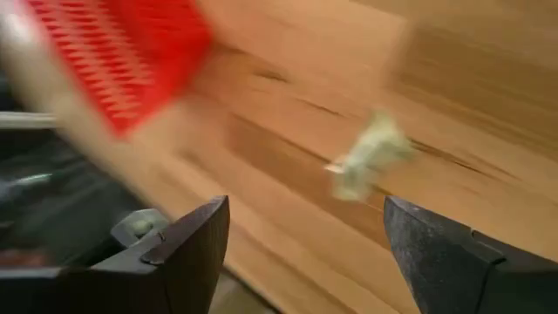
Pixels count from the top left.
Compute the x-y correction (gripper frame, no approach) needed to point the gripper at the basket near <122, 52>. 0.146 meters left / 0.056 meters up
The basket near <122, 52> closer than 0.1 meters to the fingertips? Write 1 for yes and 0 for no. 0
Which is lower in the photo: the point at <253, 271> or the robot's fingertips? the point at <253, 271>
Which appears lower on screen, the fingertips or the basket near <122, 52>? the fingertips
